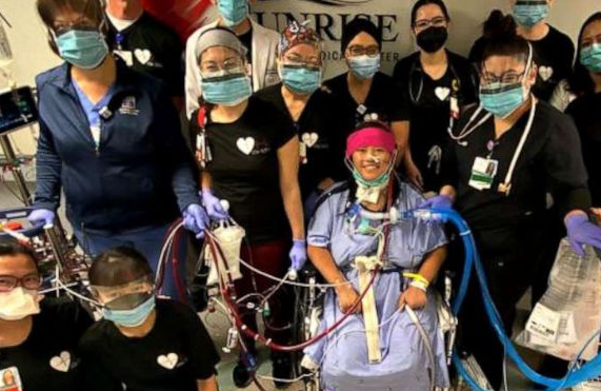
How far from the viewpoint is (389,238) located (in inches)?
74.2

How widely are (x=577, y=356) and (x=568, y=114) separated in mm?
948

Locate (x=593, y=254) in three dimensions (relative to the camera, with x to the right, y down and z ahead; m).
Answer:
(1.00, 0.20, 1.58)

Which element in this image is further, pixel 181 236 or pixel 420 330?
pixel 181 236

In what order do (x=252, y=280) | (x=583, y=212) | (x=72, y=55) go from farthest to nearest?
(x=252, y=280)
(x=72, y=55)
(x=583, y=212)

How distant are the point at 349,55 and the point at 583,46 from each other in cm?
104

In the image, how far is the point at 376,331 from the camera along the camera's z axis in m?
1.76

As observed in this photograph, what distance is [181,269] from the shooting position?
225 cm

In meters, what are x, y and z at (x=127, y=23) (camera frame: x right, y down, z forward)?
(-0.81, -0.80, 2.56)

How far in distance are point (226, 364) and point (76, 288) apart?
991 millimetres

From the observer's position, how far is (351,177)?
2136 mm

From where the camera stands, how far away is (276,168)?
6.68 feet

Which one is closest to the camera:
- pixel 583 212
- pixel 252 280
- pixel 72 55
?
pixel 583 212

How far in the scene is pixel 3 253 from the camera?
5.01ft

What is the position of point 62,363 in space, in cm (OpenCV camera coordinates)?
(-77, 55, 168)

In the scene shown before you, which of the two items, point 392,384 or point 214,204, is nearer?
point 392,384

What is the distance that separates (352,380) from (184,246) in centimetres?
96

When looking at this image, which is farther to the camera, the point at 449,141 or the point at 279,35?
the point at 279,35

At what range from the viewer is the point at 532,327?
1638 millimetres

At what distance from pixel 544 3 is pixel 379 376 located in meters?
1.75

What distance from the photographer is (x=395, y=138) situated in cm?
204

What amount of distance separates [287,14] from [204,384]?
1.89 m

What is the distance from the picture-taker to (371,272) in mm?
1856
